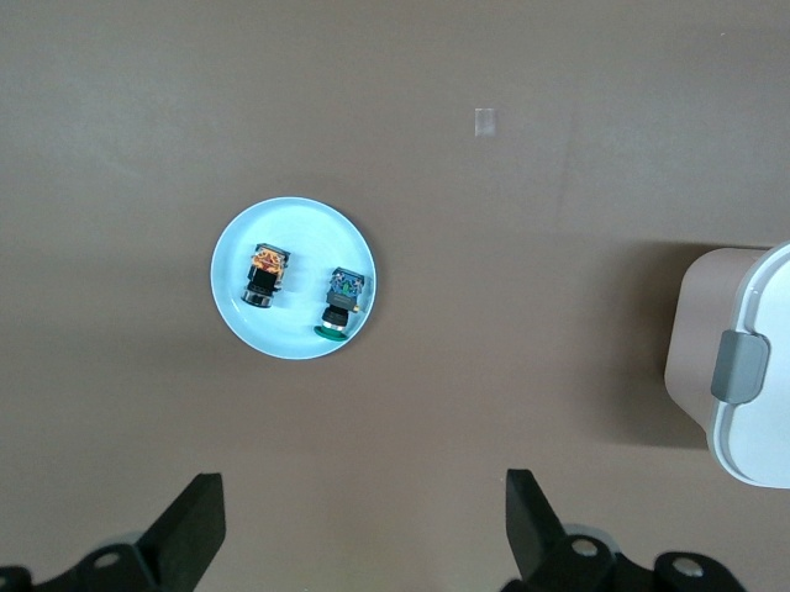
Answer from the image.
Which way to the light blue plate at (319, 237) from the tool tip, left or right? left
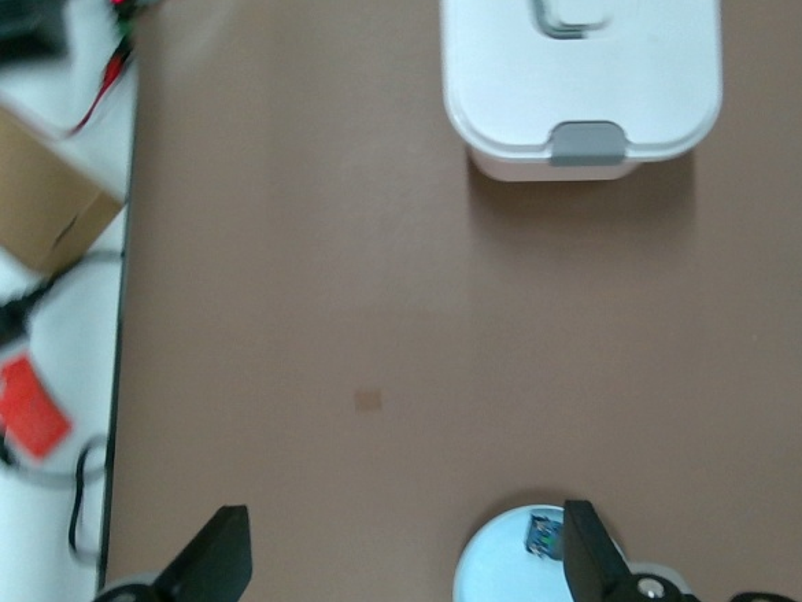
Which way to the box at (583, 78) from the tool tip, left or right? right
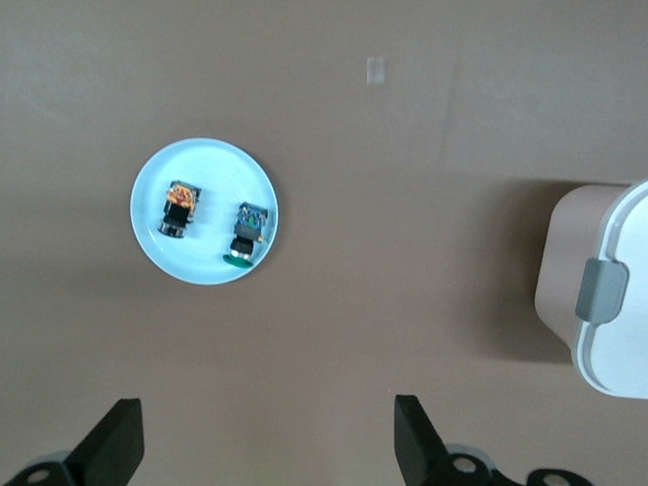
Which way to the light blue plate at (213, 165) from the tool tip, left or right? left
